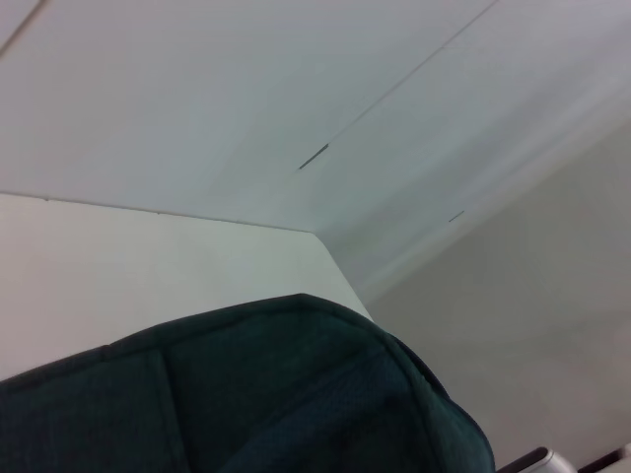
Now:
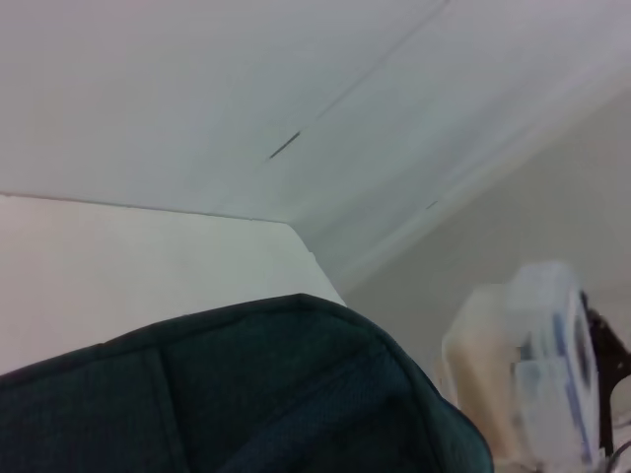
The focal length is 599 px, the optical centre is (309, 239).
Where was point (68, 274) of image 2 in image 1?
[108, 276]
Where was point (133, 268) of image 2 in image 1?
[167, 272]
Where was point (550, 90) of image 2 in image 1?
[576, 105]
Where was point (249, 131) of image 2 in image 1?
[280, 143]
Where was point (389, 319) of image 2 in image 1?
[411, 331]
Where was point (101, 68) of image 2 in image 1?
[146, 83]
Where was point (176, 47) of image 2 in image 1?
[216, 64]
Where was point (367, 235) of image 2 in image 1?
[390, 246]
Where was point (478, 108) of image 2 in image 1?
[503, 123]
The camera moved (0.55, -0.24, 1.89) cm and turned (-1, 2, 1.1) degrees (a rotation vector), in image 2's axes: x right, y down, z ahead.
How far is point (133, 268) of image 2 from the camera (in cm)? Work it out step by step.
In image 1: (167, 272)
Lens distortion: small
Corrected for the turn = (167, 272) rotated by (1, -2, -1.1) degrees = (145, 265)
Parallax in x = 145 - 133 = 12 px
Pixels from centre = 145 - 309 = -164 px
Depth = (focal length × move right - pixels from centre × move ahead) / parallax = (599 × 0.55 - (-164) × 1.89) / 12 = (329.45 - (-309.96)) / 12 = 639.41 / 12 = 53.3 cm
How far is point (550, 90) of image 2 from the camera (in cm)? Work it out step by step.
In image 1: (576, 105)
Lens distortion: small
Corrected for the turn = (576, 105) rotated by (1, -2, -1.1) degrees = (550, 91)
Parallax in y = 91 - 90 = 1 px, too small to triangulate
Estimated depth ≈ 102.4 cm
